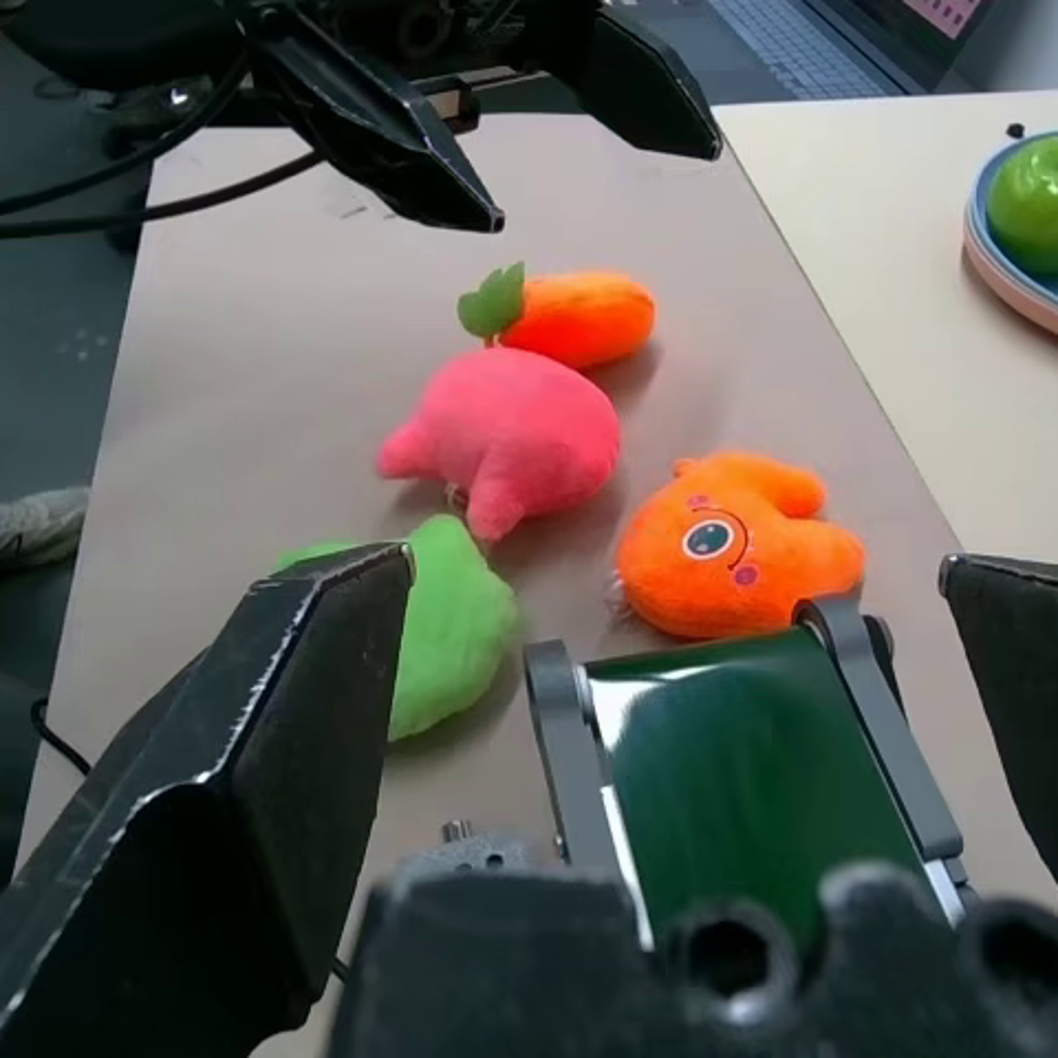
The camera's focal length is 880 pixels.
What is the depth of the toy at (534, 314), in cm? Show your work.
Real size ≈ 9.6 cm
Endpoints: (458, 306), (651, 328)
Apparent size = sqrt((651 - 458)^2 + (328 - 306)^2) = 194 px
Depth = focal length * real size / apparent size = 880 * 9.6 / 194 = 43.5 cm
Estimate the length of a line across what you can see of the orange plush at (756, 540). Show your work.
Real size ≈ 9.5 cm
Endpoints: (618, 558), (844, 530)
Apparent size = sqrt((844 - 618)^2 + (558 - 530)^2) = 228 px
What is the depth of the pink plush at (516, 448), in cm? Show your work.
Real size ≈ 8.5 cm
Endpoints: (428, 389), (589, 497)
Apparent size = sqrt((589 - 428)^2 + (497 - 389)^2) = 194 px
Depth = focal length * real size / apparent size = 880 * 8.5 / 194 = 38.6 cm
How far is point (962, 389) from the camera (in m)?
0.470
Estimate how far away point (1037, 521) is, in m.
0.410
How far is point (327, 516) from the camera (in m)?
0.381
